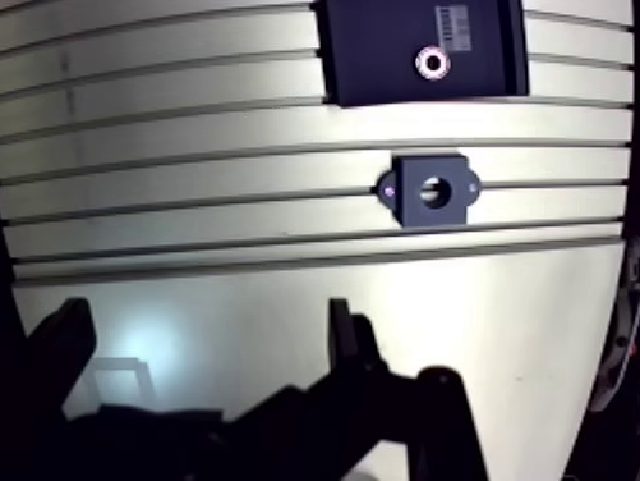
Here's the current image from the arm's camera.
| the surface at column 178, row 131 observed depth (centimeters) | 49.0 |
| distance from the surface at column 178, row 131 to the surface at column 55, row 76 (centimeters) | 15.6 |
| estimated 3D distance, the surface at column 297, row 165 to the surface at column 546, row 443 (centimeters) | 58.0 |
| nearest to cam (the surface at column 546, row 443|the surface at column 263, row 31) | surface at column 263, row 31 |
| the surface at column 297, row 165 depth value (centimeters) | 51.4 |
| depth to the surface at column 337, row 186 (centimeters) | 52.4 |
